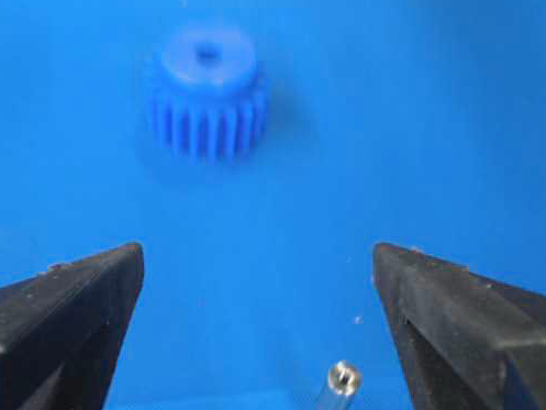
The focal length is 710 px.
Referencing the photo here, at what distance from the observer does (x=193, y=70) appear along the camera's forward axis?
1.121ft

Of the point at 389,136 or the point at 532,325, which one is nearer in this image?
the point at 532,325

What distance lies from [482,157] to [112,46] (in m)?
0.217

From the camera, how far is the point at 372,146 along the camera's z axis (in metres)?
0.379

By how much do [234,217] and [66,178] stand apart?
0.276ft

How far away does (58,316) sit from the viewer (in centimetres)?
10.1

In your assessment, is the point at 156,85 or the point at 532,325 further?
the point at 156,85

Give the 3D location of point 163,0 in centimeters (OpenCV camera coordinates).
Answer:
(-6.8, -12.7, 44.7)

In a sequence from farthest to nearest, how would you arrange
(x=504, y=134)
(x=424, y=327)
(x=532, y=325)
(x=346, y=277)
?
(x=504, y=134)
(x=346, y=277)
(x=424, y=327)
(x=532, y=325)

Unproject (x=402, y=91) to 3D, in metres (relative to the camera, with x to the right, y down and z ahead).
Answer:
(0.074, -0.065, 0.411)

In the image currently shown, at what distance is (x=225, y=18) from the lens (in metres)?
0.441

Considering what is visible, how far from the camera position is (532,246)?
343 mm

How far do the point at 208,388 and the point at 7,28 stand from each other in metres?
0.256

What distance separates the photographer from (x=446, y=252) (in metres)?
0.337

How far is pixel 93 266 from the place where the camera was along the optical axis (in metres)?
0.125

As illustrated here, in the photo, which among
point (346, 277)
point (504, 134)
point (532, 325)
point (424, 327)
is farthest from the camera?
point (504, 134)

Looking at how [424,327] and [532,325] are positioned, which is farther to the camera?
[424,327]

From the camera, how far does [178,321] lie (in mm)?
300

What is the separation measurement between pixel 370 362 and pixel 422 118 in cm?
15.9

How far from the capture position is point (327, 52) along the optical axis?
42.9 cm

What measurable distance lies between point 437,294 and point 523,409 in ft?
0.107

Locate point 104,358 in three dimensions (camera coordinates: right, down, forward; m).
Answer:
(-0.031, 0.029, 0.133)

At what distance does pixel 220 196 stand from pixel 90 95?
99mm
